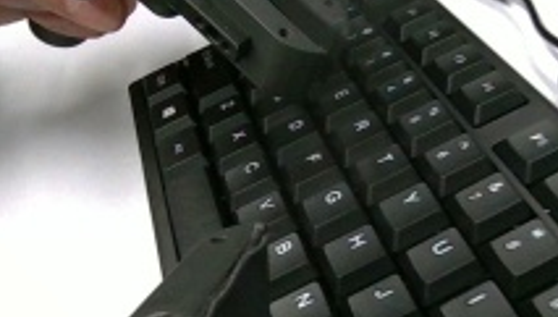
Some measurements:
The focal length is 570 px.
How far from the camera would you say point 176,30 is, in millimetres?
Approx. 310 millimetres

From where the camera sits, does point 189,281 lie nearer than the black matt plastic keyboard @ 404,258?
Yes

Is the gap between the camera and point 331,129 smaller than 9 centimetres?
No

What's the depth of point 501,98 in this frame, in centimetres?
Approx. 16.8 centimetres

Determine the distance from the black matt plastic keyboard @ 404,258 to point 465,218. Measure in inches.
Approx. 0.8 inches

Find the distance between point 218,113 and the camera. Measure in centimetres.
Approx. 21.8 centimetres

